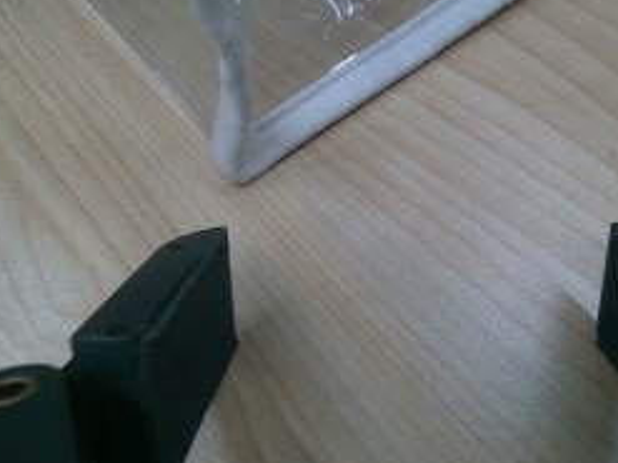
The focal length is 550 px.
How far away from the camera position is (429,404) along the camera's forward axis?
0.321 ft

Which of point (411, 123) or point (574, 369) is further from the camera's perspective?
point (411, 123)

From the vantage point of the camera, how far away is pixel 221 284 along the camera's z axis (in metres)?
0.086

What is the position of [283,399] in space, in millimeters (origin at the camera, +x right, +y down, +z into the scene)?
(-4, 31, 101)

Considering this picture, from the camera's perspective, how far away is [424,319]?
106mm

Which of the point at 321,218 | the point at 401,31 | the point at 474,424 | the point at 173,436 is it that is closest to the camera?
the point at 173,436

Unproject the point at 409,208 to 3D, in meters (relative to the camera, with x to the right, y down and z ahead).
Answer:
(0.022, -0.005, 0.118)

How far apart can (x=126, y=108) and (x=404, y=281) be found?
0.082 meters

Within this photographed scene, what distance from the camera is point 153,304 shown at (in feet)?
0.225

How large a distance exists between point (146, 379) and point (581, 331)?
81mm

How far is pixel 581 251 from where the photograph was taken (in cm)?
10.9

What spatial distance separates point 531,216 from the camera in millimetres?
114

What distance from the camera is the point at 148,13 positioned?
156 millimetres

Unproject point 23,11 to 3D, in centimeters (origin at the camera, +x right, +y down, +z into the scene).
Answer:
(-8.0, -6.2, 16.1)

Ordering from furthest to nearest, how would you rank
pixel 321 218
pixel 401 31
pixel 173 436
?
pixel 401 31
pixel 321 218
pixel 173 436

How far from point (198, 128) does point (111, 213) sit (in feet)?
0.093

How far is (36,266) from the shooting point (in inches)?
4.72

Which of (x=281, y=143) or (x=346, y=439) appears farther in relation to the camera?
(x=281, y=143)

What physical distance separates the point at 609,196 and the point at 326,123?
67 mm

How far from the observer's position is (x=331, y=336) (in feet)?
0.348

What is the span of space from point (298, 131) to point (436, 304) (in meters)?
0.051

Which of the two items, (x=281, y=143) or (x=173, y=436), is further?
(x=281, y=143)

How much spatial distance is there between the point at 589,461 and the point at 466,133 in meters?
0.074
